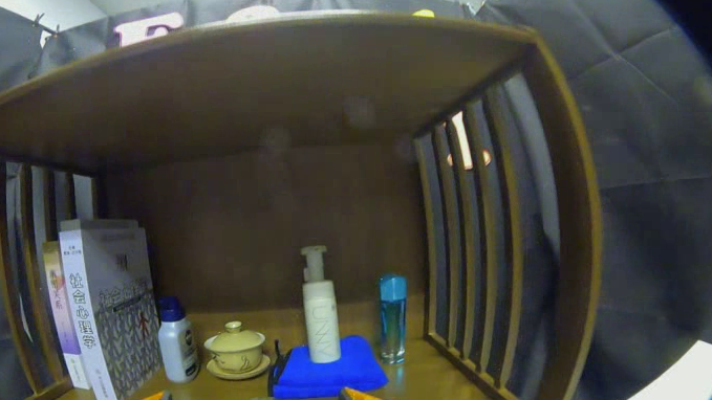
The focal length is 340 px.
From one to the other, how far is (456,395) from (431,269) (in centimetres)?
22.9

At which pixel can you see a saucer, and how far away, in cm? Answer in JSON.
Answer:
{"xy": [238, 377], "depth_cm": 35.6}

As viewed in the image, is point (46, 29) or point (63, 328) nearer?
point (63, 328)

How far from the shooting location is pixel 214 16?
3.426 ft

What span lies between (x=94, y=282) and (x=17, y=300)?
11.0cm

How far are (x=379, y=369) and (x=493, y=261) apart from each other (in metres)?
0.200

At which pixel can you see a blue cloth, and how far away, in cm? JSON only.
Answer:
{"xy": [330, 374], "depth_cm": 35.9}

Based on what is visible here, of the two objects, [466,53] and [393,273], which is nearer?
[466,53]

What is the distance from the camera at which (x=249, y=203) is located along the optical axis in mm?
515

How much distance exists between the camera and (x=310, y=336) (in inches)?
16.48

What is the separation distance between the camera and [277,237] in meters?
0.515

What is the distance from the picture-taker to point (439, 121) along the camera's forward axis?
43.7 cm

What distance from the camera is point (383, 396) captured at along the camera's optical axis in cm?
33.0

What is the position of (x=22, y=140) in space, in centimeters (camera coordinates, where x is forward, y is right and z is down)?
(23.5, -34.1, -9.6)

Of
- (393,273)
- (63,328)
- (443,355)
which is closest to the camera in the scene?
(63,328)

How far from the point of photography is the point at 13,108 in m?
0.175

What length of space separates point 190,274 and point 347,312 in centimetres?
26.2

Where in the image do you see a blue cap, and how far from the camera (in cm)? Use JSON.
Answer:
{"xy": [172, 309], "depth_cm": 35.6}

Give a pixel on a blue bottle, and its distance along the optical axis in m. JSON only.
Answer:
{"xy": [393, 317], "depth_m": 0.430}

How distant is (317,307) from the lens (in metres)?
0.423

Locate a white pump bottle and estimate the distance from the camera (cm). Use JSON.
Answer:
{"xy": [321, 312], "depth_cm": 42.2}

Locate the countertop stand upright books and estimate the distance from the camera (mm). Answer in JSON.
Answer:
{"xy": [104, 312], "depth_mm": 282}

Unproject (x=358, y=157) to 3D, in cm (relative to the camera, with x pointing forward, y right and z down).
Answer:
(55.1, 0.6, -7.8)
